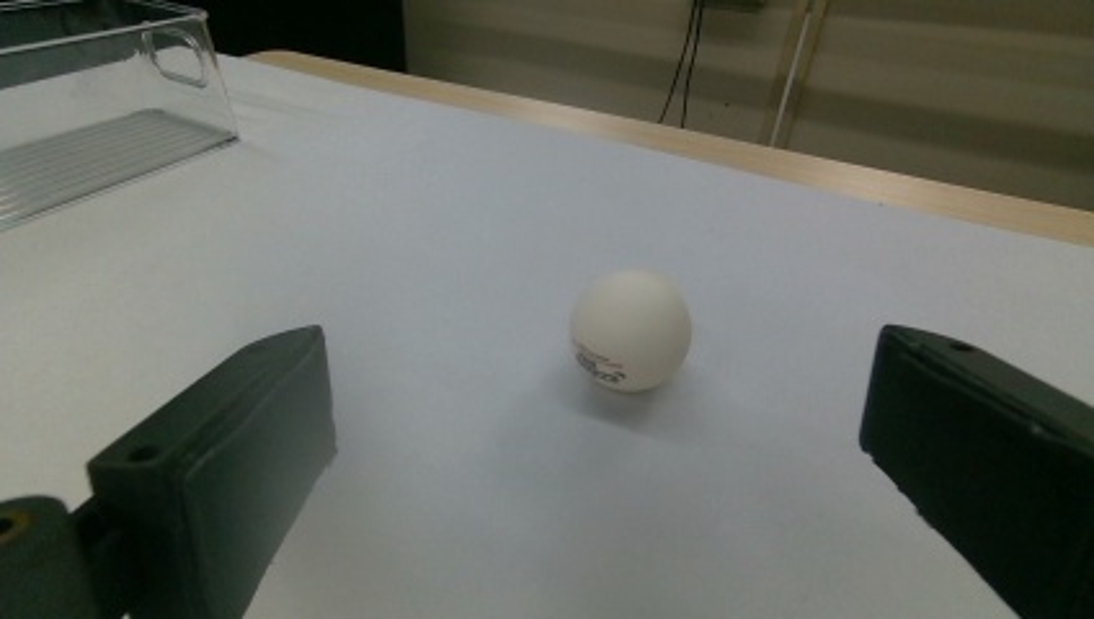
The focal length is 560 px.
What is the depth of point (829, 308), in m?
0.235
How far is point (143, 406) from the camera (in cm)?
18.3
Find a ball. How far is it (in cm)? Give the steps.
Position in the image: (630, 331)
Edge pixels: (630, 272), (630, 393)
Apparent size = 393 - 272 = 121 px
True size: about 3.9 cm
Depth = focal length * true size / apparent size = 560 * 3.9 / 121 = 18.0 cm
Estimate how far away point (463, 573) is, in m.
0.143
